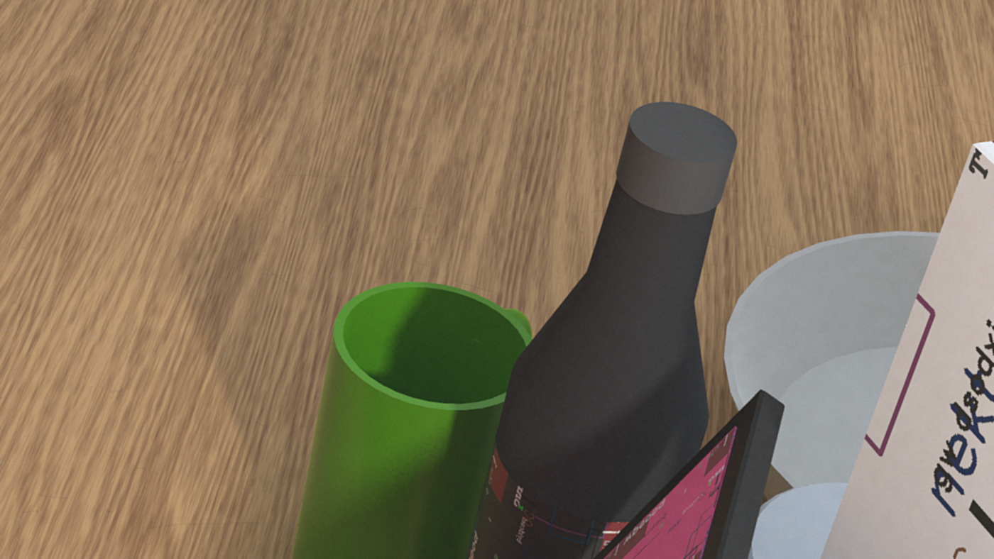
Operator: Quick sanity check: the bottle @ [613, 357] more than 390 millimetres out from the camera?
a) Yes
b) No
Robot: a)
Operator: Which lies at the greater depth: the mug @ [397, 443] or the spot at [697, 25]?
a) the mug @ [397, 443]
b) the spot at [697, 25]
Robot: b)
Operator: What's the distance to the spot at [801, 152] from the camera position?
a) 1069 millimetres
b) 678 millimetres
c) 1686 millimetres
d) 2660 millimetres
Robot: a)
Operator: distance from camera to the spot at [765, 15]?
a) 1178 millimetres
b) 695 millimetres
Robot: a)
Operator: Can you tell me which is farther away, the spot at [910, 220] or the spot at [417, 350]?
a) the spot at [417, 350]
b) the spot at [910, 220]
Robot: b)
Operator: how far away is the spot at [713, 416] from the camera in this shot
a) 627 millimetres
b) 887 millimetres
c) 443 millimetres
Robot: b)
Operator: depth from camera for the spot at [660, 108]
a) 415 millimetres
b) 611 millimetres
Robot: b)
